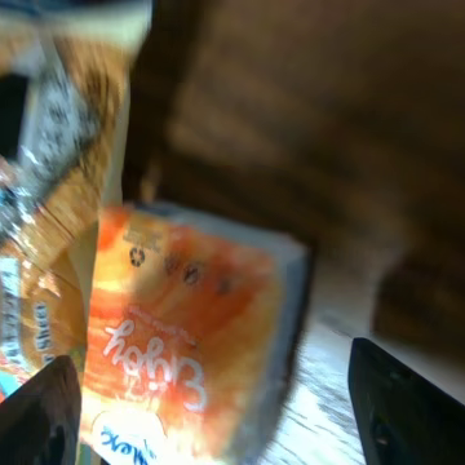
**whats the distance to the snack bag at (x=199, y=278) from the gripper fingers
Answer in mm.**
24 millimeters.

